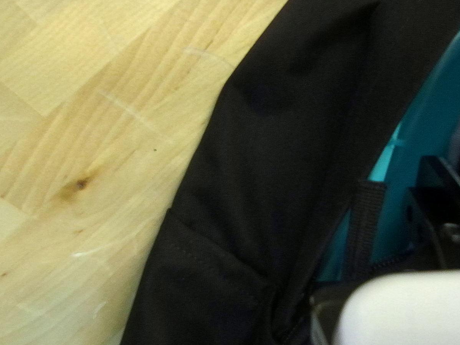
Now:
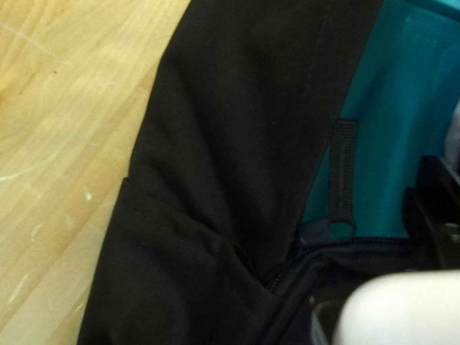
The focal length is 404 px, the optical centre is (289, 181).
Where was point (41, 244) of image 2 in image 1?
[101, 321]
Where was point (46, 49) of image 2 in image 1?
[151, 127]
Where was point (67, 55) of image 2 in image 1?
[170, 133]
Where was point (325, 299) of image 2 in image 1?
on the gripper
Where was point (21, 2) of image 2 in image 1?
[137, 77]
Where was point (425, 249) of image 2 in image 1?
on the gripper
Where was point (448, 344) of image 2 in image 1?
on the gripper
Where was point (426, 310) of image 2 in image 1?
on the gripper
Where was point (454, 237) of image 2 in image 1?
on the gripper
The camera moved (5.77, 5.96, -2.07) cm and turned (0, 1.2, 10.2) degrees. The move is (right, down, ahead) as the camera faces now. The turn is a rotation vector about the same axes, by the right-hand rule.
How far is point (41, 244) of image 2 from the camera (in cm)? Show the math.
In image 1: (101, 321)
Lens distortion: small
Without the rotation = (101, 321) rotated by (0, -1.2, -10.2) degrees = (119, 354)
Parallax in y = 354 - 244 = 110 px
Pixels from centre = 354 - 181 = 173 px
Depth = (focal length * move down - pixels from centre * move ahead) / parallax = (404 * 5.96 - 173 * (-2.07)) / 110 = (2407.84 - (-358.11)) / 110 = 2765.95 / 110 = 25.1 cm
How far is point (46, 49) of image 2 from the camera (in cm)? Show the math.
In image 1: (151, 127)
Lens distortion: small
Without the rotation = (151, 127) rotated by (0, -1.2, -10.2) degrees = (134, 153)
Parallax in y = 153 - 49 = 104 px
Pixels from centre = 153 - 181 = -28 px
Depth = (focal length * move down - pixels from centre * move ahead) / parallax = (404 * 5.96 - (-28) * (-2.07)) / 104 = (2407.84 - 57.96) / 104 = 2349.88 / 104 = 22.6 cm
